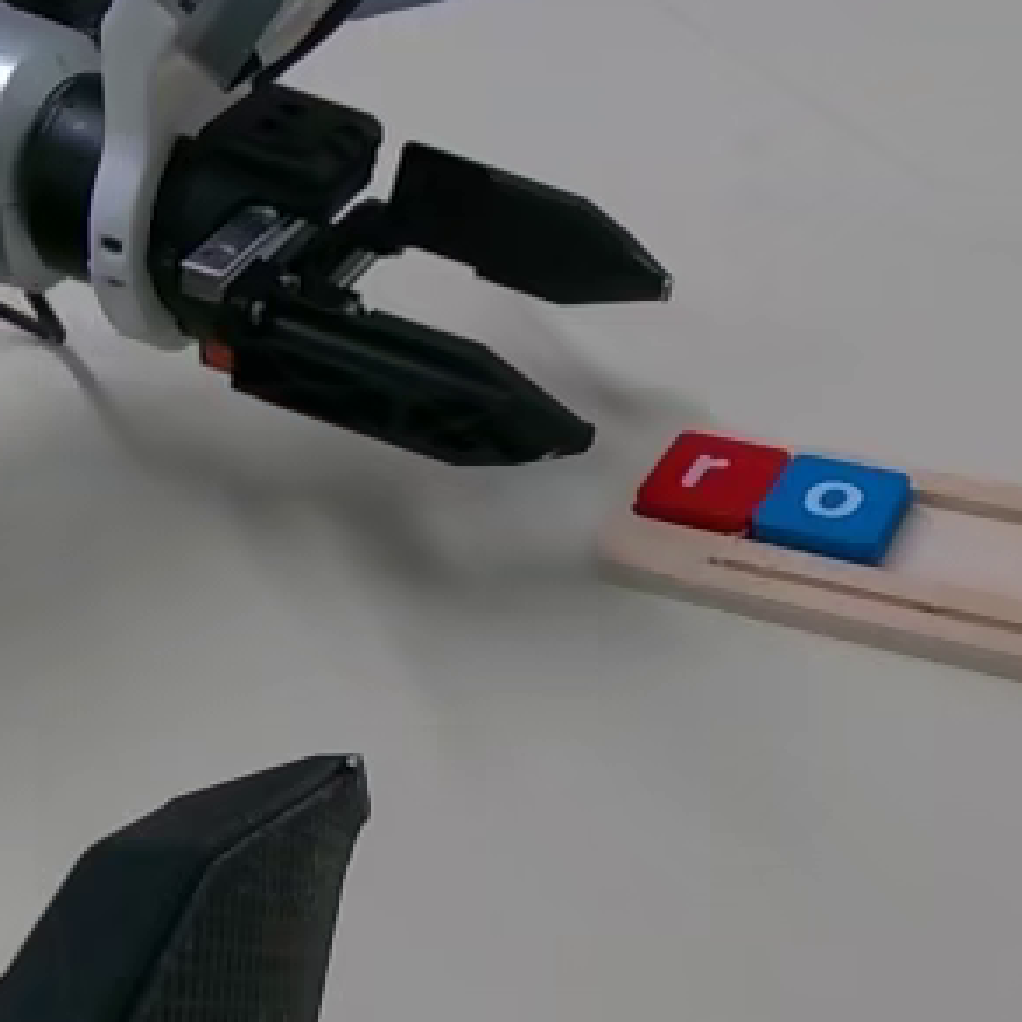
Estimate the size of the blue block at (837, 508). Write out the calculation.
Real span ~ 3.2 cm
Opposite edges: (773, 494), (902, 523)
Span in pixels = sqrt((902 - 773)**2 + (523 - 494)**2) = 132 px
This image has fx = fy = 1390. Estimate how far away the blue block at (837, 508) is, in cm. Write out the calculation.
Distance from the camera = focal length * real span / span in pixels = 1390 * 3.2 / 132 = 33.7 cm
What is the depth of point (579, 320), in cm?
41.9
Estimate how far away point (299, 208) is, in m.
0.303
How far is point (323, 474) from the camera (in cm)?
36.9
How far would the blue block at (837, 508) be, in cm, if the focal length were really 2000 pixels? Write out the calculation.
Distance from the camera = focal length * real span / span in pixels = 2000 * 3.2 / 132 = 48.5 cm
